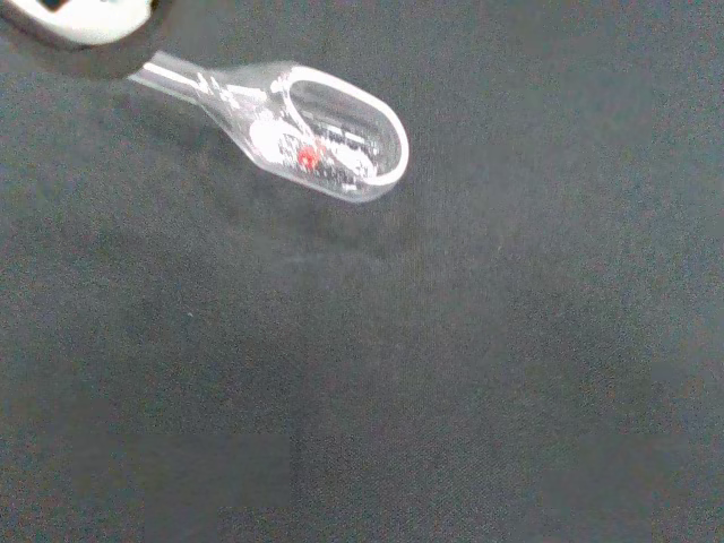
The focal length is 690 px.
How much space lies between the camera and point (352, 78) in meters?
0.27

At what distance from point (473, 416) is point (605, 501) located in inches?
1.87

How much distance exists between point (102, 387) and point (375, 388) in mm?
81

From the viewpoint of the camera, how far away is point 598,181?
0.27 meters

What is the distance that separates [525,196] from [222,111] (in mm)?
115

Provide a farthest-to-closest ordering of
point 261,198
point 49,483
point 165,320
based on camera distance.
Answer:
1. point 261,198
2. point 165,320
3. point 49,483

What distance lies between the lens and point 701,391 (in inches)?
9.43

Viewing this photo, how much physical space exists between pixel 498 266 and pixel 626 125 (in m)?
0.10

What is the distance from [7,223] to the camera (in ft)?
0.72

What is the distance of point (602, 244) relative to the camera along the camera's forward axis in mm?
258

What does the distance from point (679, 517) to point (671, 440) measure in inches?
0.95

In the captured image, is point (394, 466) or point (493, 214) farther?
point (493, 214)

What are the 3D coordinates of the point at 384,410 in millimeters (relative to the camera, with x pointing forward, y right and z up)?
(215, 6, -43)

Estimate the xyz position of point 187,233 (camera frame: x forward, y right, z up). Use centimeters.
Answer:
(22.9, -5.9, 1.3)

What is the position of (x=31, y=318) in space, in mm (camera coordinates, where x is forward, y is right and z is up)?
(207, -99, -14)

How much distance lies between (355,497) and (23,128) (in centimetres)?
16.4

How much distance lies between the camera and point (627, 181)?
0.27 metres

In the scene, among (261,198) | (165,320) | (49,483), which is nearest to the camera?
(49,483)

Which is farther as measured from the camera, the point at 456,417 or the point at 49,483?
the point at 456,417

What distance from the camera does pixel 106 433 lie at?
0.20m

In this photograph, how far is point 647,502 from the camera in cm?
21.8

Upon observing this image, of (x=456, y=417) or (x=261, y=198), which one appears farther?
(x=261, y=198)

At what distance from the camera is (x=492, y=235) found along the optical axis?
0.25 m
